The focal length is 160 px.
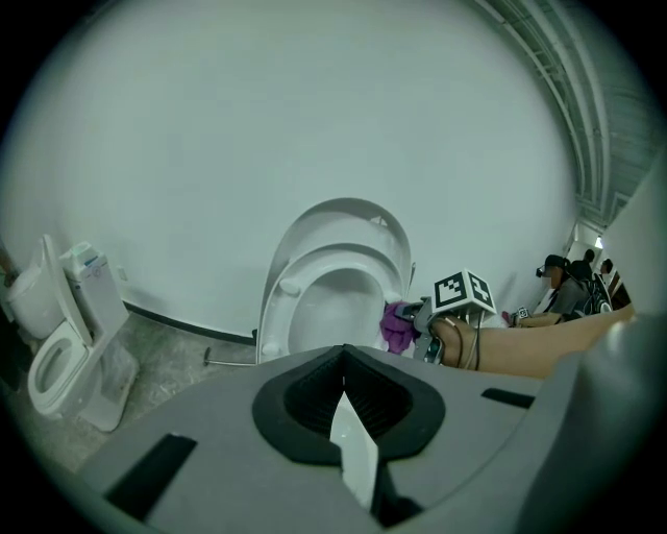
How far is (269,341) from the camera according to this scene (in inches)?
14.50

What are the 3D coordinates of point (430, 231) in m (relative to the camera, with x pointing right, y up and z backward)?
(0.469, 0.175, -0.740)

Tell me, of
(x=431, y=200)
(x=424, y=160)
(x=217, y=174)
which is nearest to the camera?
(x=217, y=174)

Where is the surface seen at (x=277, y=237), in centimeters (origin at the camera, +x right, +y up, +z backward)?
(-26.4, 11.9, -64.7)

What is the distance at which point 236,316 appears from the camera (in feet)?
2.658

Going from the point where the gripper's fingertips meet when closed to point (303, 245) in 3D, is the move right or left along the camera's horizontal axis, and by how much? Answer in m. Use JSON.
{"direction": "left", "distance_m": 0.091}

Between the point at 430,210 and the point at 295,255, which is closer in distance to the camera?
the point at 295,255

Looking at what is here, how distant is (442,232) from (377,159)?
0.507 m

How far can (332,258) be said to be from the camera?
0.326m

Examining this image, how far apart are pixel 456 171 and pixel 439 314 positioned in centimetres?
79.0

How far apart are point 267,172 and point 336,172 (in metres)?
0.265

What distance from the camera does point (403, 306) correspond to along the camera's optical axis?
326mm

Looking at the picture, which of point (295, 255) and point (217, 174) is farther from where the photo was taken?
point (217, 174)

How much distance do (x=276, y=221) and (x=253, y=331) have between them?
1.427ft

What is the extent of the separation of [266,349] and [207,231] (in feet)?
1.908

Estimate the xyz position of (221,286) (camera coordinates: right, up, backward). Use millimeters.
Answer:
(-612, -110, -708)

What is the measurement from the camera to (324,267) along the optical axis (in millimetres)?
324

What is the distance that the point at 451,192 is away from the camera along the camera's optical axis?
2.160ft

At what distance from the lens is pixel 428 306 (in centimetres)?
24.4

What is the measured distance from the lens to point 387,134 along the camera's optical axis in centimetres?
51.2

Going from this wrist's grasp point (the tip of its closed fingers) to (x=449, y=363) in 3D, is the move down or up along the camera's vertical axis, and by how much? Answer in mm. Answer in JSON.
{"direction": "down", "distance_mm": 94}

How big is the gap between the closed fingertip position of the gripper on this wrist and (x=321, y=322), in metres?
0.371

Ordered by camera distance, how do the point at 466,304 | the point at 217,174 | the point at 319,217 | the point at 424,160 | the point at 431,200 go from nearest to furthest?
1. the point at 466,304
2. the point at 319,217
3. the point at 217,174
4. the point at 424,160
5. the point at 431,200

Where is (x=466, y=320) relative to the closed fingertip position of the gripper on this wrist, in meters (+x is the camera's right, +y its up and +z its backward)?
(0.188, -0.033, -0.090)

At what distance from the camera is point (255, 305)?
790 millimetres

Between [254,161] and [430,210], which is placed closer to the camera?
[254,161]

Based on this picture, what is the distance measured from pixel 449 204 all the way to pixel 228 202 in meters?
1.026
